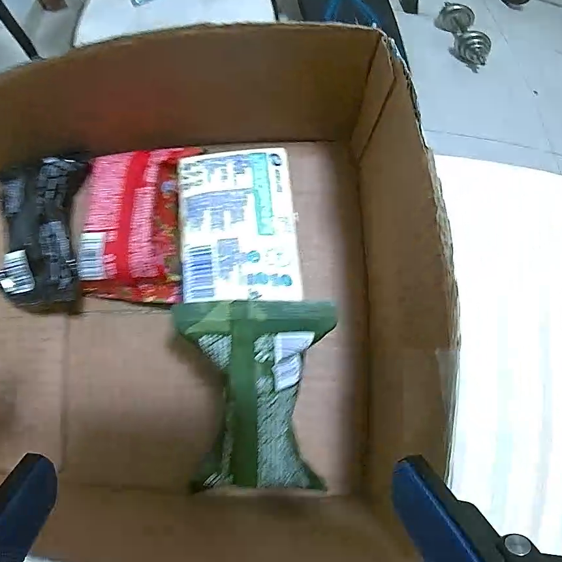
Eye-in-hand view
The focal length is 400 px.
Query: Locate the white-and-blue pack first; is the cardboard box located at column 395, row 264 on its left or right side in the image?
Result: right
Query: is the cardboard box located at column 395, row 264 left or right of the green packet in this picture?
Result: right
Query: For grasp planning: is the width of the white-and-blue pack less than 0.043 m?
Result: no
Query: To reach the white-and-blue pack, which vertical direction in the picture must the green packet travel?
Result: up
